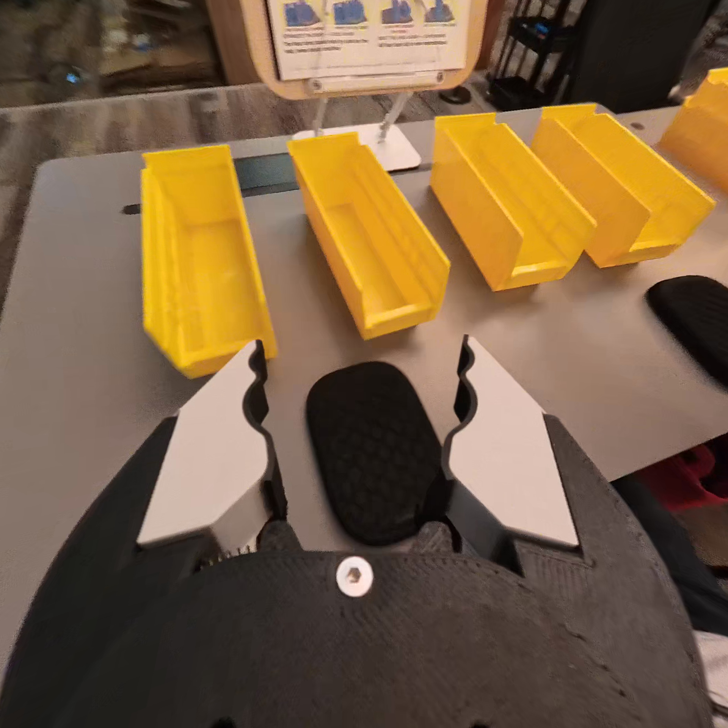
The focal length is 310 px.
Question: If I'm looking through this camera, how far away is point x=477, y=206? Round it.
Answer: Depth: 43 centimetres.

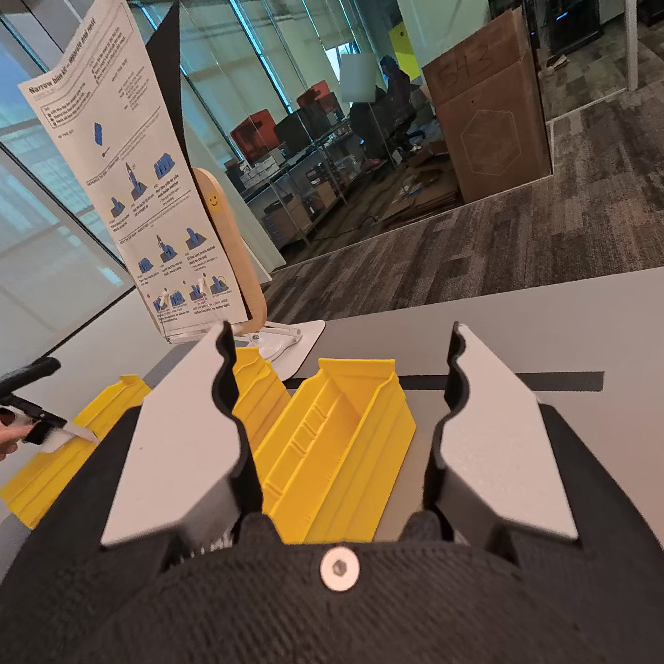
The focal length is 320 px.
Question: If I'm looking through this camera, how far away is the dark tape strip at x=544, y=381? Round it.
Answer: Depth: 32 centimetres.

